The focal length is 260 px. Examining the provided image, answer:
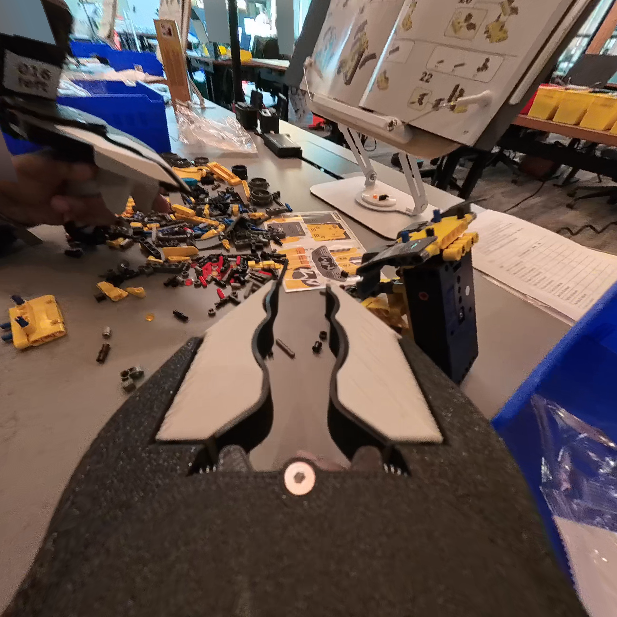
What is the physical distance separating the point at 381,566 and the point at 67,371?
26.1cm

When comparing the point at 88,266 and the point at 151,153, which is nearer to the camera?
the point at 151,153

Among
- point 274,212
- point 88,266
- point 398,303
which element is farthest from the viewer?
point 274,212

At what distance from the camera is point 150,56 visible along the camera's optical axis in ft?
5.301

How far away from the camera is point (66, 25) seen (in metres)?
0.221

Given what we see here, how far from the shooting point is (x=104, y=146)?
0.218m

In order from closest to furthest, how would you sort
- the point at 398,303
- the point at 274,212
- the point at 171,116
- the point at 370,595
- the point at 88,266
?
1. the point at 370,595
2. the point at 398,303
3. the point at 88,266
4. the point at 274,212
5. the point at 171,116

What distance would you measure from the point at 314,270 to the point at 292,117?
3866 millimetres

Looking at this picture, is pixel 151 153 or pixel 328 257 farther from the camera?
pixel 328 257

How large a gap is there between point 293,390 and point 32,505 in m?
0.165

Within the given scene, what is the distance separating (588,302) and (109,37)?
2757 mm

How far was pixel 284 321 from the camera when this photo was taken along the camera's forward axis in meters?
0.263

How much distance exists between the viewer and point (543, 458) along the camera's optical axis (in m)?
0.186

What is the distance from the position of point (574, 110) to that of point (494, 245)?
133.5cm

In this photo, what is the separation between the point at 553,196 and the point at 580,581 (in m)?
3.729

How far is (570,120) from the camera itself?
45.64 inches

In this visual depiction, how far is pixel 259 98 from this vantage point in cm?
77.9

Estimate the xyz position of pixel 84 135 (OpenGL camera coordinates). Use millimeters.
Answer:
(-190, 147, -224)

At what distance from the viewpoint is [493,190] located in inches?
107.80

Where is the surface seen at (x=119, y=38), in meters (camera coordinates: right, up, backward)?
(-3.193, 4.562, -4.480)

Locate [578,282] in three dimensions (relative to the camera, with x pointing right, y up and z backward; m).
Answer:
(0.355, 0.033, -0.352)

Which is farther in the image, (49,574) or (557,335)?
(557,335)

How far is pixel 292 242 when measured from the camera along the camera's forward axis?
14.49 inches
